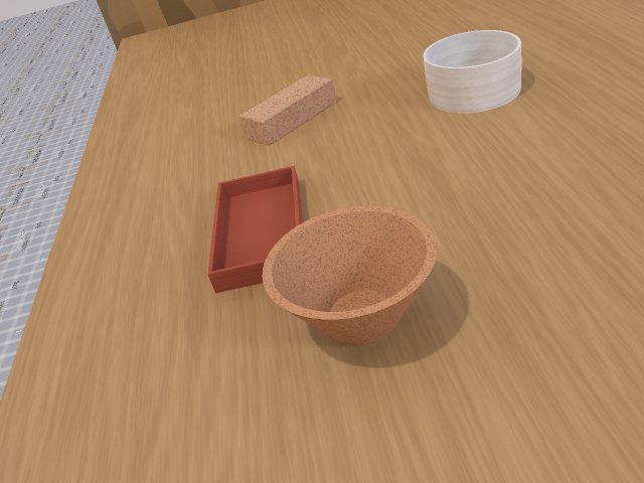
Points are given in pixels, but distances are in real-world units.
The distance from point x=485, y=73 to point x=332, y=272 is 21 centimetres.
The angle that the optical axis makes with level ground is 36°.
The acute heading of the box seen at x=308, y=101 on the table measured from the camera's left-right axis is 46°.
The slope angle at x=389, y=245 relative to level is 60°.
